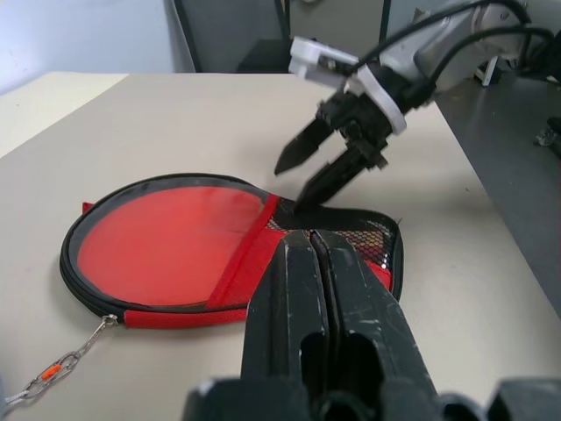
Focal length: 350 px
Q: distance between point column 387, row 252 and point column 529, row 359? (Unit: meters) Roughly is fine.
It's about 0.11 m.

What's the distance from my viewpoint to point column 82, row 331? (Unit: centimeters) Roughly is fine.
Around 24 cm.

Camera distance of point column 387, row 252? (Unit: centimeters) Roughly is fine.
25 cm, roughly.

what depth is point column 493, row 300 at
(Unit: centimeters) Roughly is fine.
Maybe 25 cm.

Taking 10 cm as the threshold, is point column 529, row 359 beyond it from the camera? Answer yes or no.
Yes.

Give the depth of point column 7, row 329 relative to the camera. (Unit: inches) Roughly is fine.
It's roughly 10 in from the lens.

